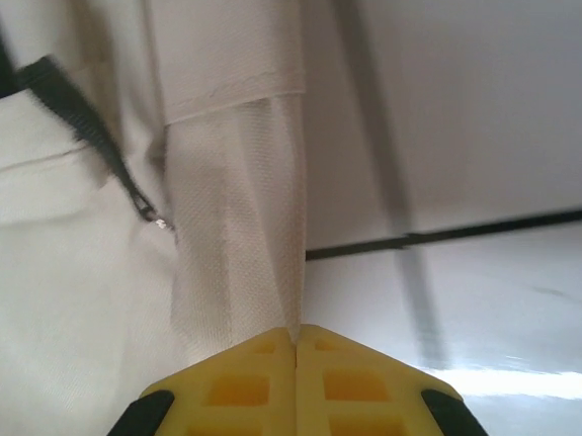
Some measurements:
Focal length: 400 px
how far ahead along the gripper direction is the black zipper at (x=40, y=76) 4.8 centimeters
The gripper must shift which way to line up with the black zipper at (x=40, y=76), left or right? Left
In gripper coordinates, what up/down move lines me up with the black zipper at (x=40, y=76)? 5.4 centimeters up
